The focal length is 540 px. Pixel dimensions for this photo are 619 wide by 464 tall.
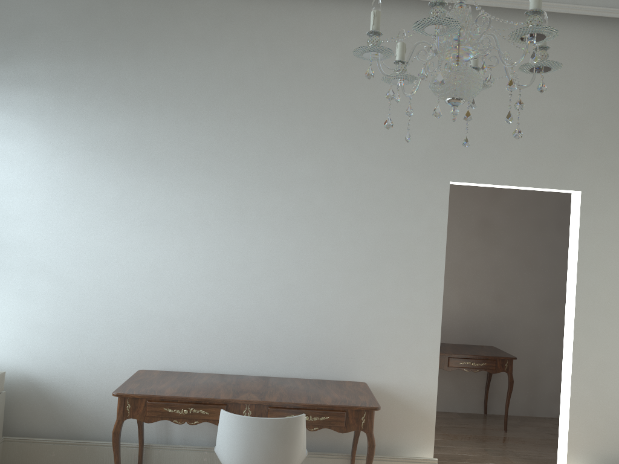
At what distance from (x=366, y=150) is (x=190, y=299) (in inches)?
59.8

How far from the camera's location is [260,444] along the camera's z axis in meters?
2.45

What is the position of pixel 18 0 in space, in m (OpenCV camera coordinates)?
(-1.89, -1.50, 3.48)

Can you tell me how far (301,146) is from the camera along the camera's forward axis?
3543mm

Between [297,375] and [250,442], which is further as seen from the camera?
[297,375]

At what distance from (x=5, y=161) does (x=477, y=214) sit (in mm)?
4029

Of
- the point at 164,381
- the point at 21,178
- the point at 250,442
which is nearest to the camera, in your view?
the point at 250,442

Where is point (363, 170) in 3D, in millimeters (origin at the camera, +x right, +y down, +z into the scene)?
(359, -407, 3559)

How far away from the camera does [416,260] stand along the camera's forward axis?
356 centimetres

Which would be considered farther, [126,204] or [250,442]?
[126,204]

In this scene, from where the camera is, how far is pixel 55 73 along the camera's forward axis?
3.48 meters

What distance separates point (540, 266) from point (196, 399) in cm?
379

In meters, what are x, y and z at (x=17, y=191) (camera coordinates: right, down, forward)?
(-1.88, -0.26, 3.45)

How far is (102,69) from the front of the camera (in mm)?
3494

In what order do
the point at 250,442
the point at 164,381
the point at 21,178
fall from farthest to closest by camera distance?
the point at 21,178 > the point at 164,381 > the point at 250,442

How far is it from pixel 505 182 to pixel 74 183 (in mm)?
2840

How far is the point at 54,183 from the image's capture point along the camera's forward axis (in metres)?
3.46

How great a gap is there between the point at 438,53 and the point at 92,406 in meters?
3.11

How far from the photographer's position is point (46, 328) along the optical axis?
3436 mm

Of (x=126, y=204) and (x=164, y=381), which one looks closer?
(x=164, y=381)

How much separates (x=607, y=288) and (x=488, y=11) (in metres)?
2.04

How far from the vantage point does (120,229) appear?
347 centimetres

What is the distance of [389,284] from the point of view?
3549 millimetres
